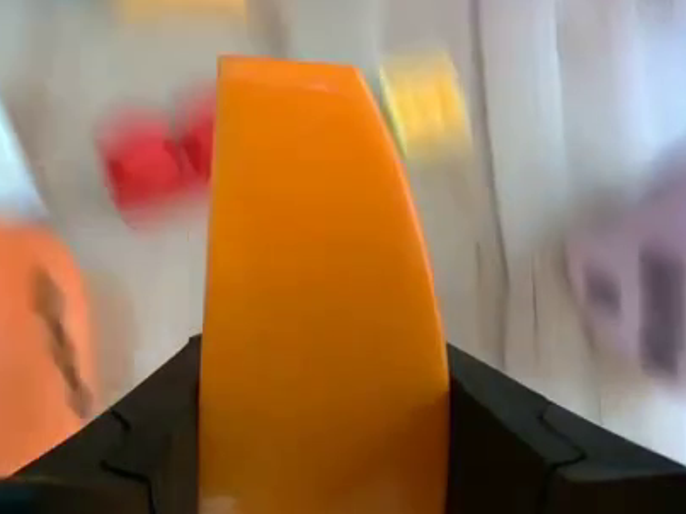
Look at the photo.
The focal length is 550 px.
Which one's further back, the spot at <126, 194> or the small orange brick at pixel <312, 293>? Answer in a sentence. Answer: That would be the spot at <126, 194>.
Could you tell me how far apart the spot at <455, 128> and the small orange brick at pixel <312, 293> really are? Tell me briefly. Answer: Estimated: 18.5cm.
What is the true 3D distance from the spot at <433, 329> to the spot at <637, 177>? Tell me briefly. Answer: Roughly 23.8cm.
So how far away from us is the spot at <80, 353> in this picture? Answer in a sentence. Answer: The depth is 19.0cm.
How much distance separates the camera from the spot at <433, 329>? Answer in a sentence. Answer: That's 8.3cm.
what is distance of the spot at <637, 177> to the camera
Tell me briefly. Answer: Close to 28.1cm.
